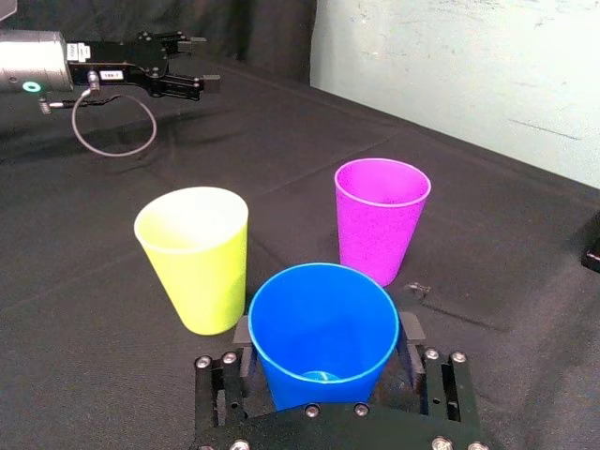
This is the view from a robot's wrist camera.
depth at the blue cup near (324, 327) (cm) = 19.5
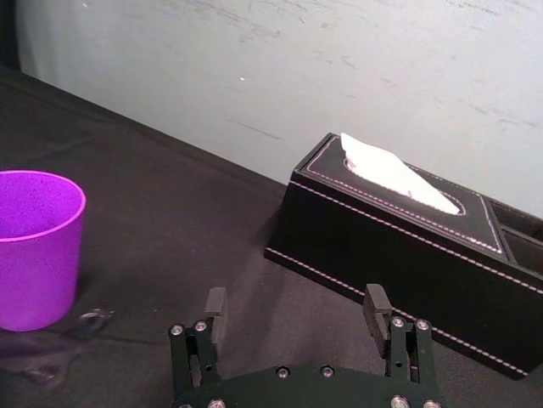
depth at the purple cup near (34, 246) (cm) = 16.1
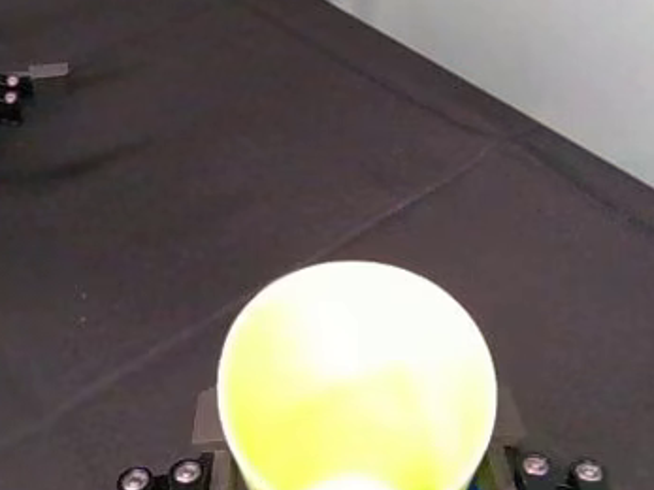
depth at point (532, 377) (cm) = 33.9
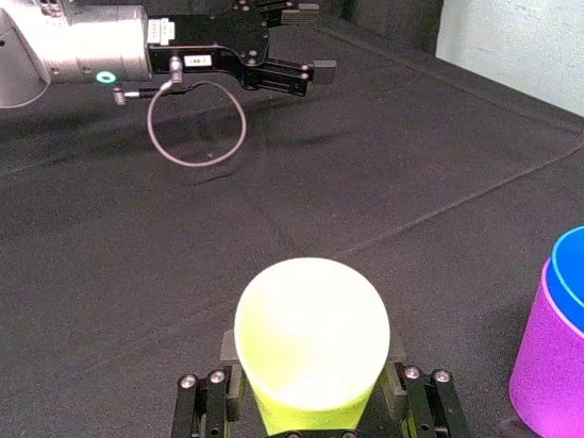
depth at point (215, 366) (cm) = 23.5
